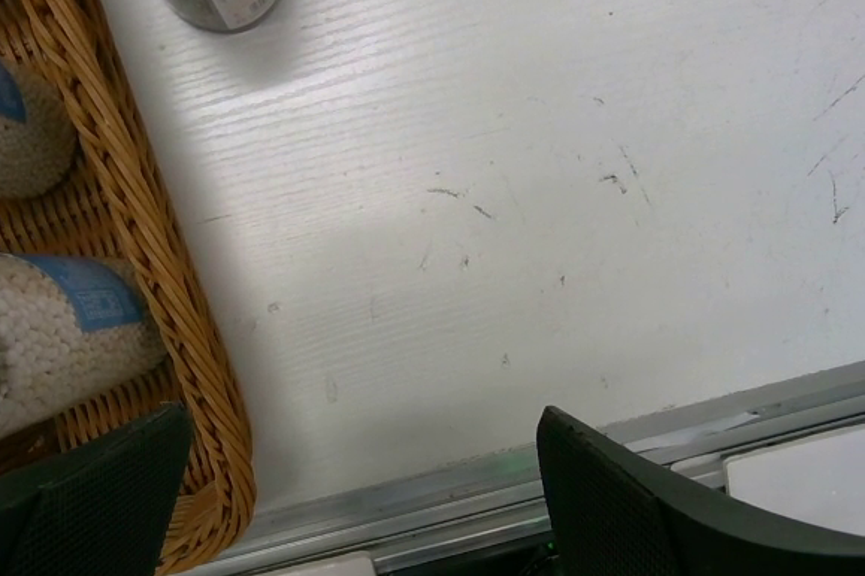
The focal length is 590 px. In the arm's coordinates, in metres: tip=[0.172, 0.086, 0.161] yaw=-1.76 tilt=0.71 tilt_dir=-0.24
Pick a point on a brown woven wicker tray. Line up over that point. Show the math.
Brown woven wicker tray: at (123, 190)
Spot straight below the gripper: (363, 332)
Error right in the image ≈ -0.092 m
Error up in the image ≈ 0.065 m
Image right, in the arm's axes = (cos(yaw), sin(yaw)) = (cos(-1.76), sin(-1.76)) = (-0.188, -0.982)
Image up, in the arm's axes = (-sin(yaw), cos(yaw)) = (0.982, -0.188)
Move = error right * image right + error up * image up = -0.092 * (-0.188, -0.982) + 0.065 * (0.982, -0.188) = (0.081, 0.078) m
Goal = tip + move = (0.172, 0.086) + (0.081, 0.078) = (0.253, 0.164) m
Distance to move = sqrt(0.081^2 + 0.078^2) = 0.112 m
Already lined up (within 0.02 m)? 0.112 >= 0.02, so no
